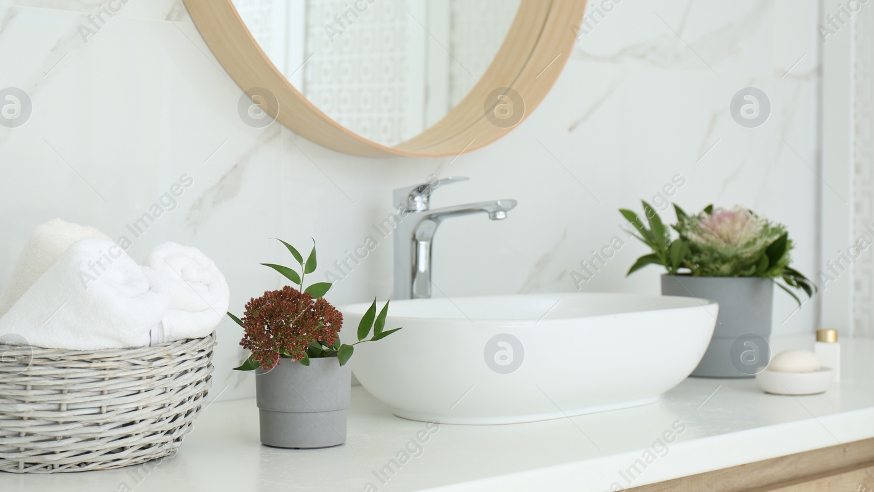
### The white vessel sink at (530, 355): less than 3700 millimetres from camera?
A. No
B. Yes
B

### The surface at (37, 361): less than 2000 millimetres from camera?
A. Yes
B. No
A

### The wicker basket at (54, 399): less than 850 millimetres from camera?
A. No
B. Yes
A

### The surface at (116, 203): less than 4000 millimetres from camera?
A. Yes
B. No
A

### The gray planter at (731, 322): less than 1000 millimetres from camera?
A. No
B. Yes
A

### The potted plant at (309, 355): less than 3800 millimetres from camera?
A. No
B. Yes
B

